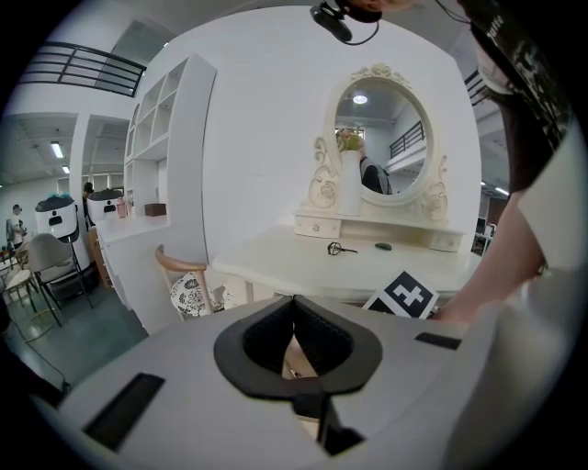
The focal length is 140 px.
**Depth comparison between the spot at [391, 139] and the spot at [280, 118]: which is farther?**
spot at [280, 118]

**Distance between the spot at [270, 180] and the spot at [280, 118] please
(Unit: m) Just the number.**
0.321

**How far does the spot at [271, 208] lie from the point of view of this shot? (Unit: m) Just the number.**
0.699

